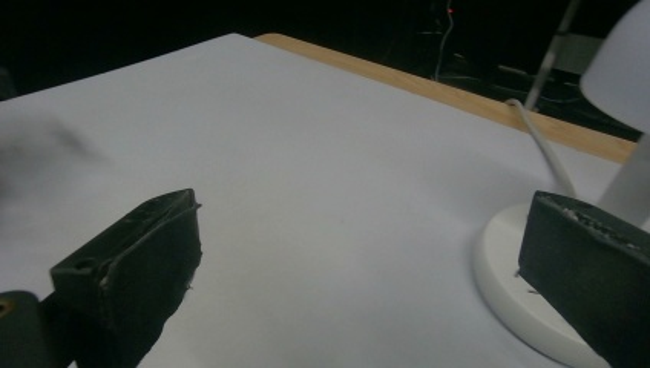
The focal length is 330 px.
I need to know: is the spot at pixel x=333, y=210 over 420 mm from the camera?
nope
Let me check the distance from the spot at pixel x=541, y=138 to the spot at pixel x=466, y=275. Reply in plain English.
The segment joining the spot at pixel x=541, y=138 and the spot at pixel x=466, y=275 has a length of 220 mm.
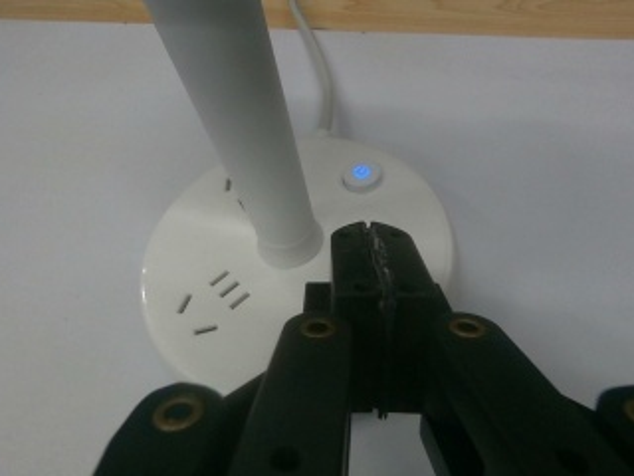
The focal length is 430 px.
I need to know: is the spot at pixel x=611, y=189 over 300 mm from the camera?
nope
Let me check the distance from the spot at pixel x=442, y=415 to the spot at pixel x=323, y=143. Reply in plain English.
The segment joining the spot at pixel x=442, y=415 and the spot at pixel x=323, y=143 has a length of 139 mm.
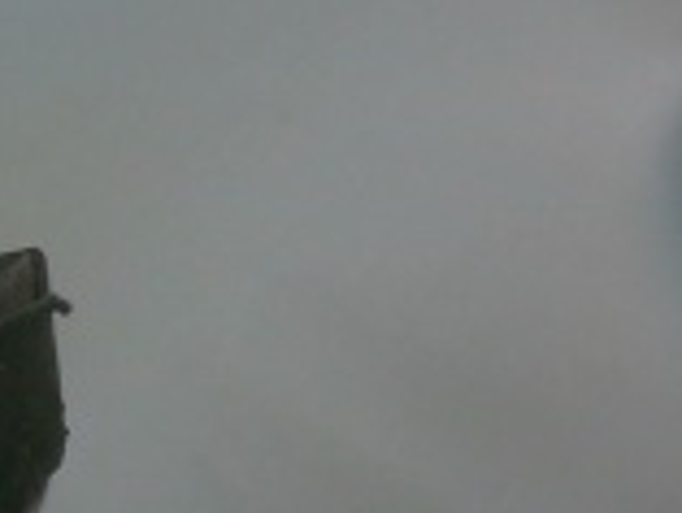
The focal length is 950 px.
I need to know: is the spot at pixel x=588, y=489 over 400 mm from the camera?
nope
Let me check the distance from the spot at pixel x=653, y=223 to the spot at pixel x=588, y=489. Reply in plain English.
The segment joining the spot at pixel x=653, y=223 and the spot at pixel x=588, y=489 has a length of 65 mm.
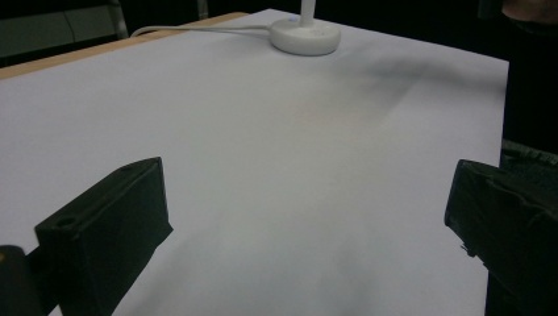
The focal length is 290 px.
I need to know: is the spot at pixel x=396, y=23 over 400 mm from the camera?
yep
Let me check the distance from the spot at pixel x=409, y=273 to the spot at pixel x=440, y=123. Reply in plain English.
The segment joining the spot at pixel x=409, y=273 and the spot at pixel x=440, y=123 has a length of 201 mm.
